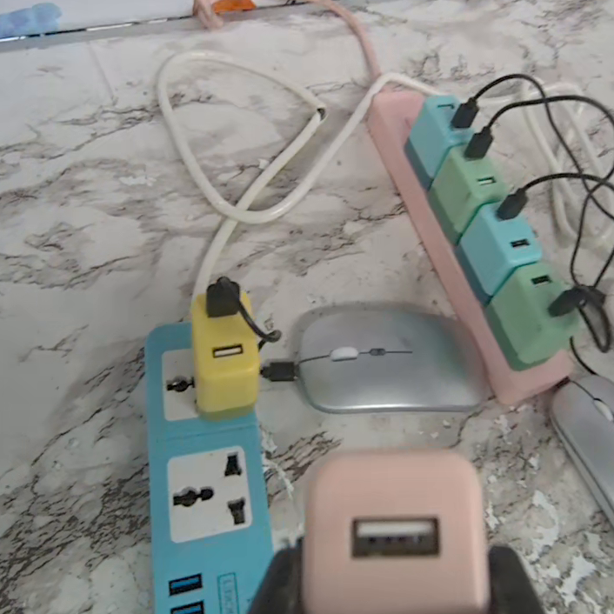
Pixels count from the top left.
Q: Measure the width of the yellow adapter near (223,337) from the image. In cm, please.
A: About 2.8 centimeters.
